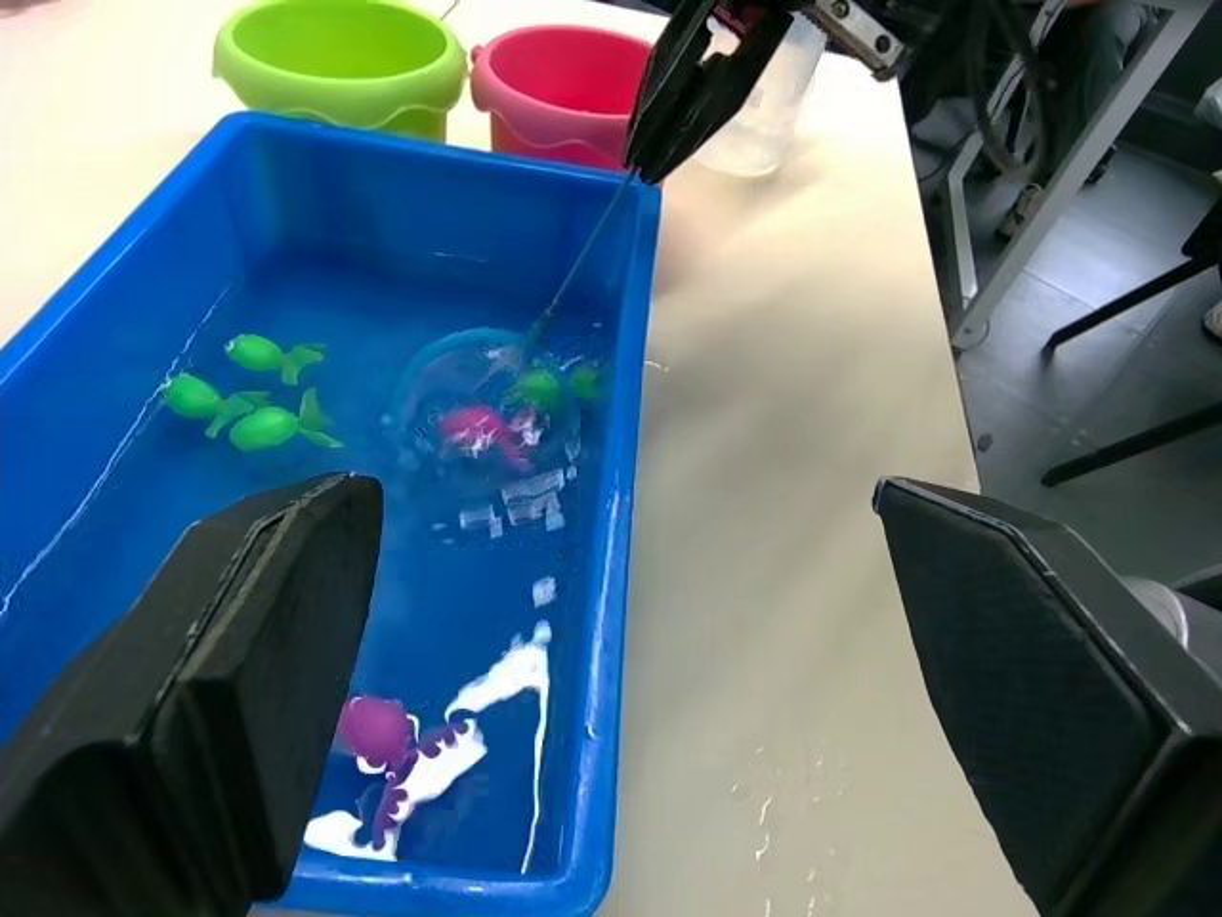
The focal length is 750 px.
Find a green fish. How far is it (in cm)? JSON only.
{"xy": [252, 352], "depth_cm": 27.7}
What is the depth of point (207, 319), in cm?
29.0
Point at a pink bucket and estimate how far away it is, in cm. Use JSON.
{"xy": [554, 85], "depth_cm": 40.1}
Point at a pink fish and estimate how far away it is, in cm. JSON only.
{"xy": [472, 428], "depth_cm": 27.4}
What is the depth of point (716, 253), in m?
0.431
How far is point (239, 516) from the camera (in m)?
0.073
